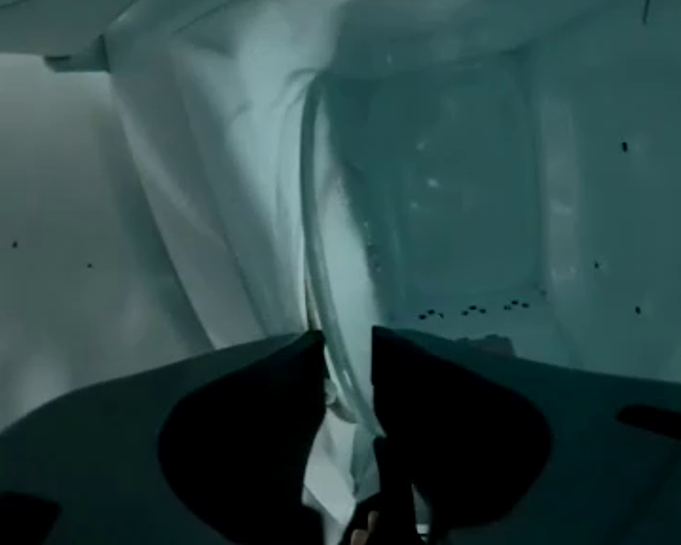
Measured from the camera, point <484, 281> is 337 mm away.
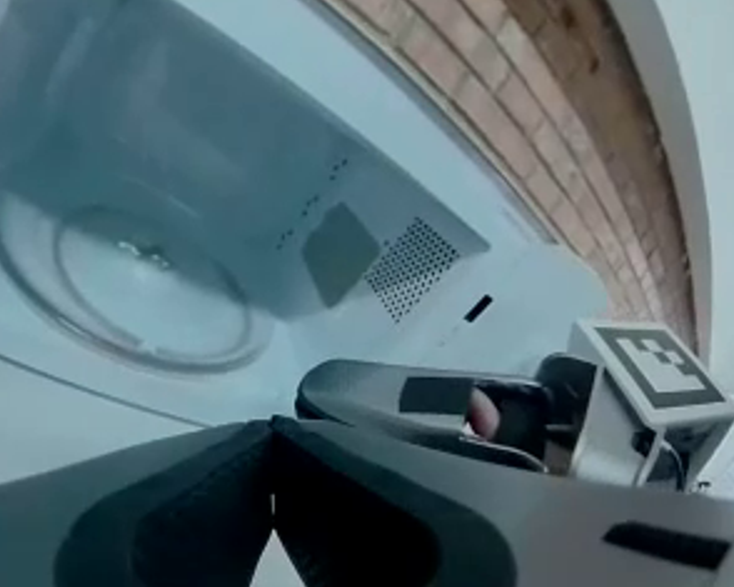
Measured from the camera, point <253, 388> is 268 mm away.
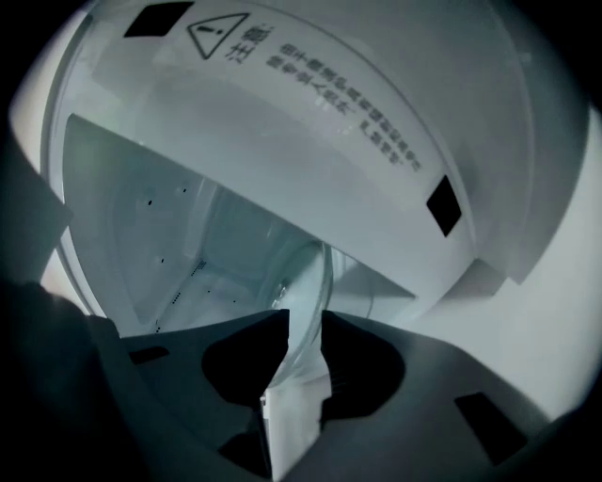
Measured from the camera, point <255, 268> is 335 mm away.
